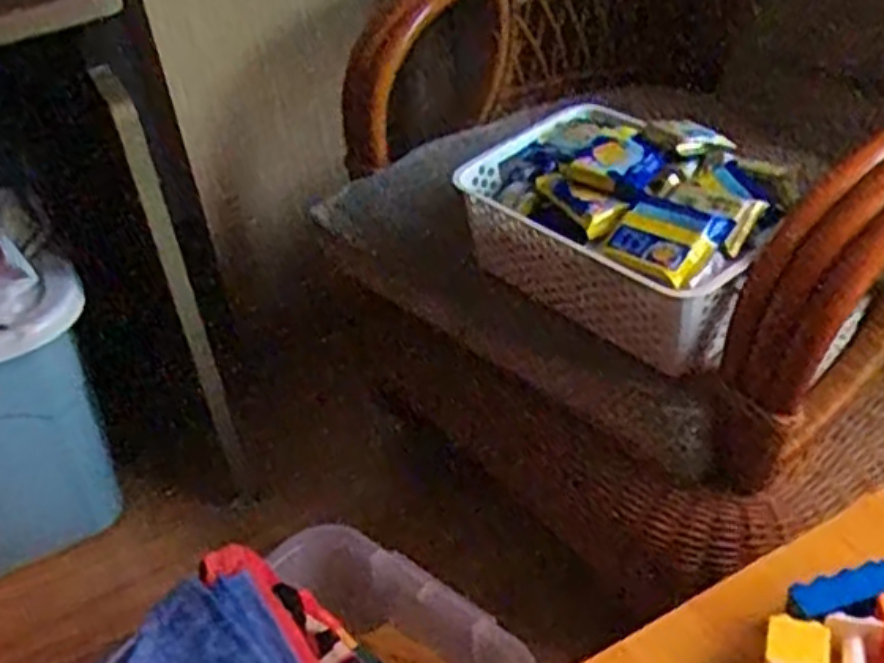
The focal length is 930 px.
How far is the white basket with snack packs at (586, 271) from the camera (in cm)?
89.9
